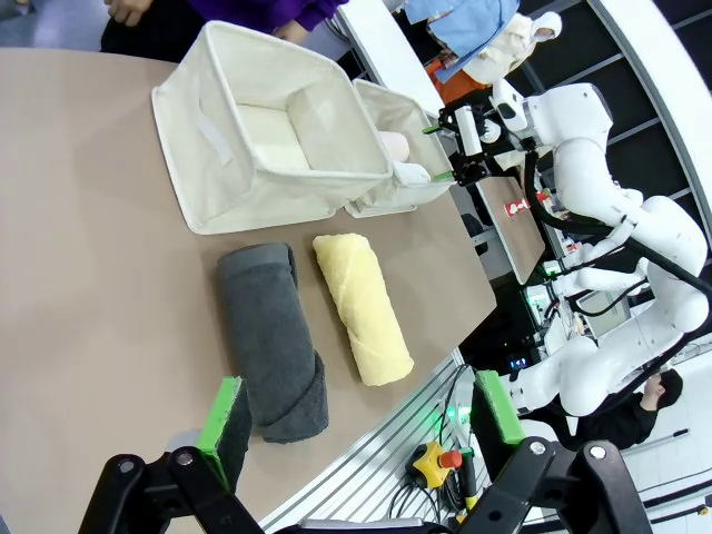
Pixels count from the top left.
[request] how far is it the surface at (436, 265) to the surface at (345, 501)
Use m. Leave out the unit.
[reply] 0.53
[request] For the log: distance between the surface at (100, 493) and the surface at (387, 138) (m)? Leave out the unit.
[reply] 0.83
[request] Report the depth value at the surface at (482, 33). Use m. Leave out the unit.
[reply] 1.90
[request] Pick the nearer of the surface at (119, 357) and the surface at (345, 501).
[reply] surface at (119, 357)
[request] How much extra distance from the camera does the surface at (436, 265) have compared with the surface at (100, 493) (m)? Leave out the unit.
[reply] 0.82
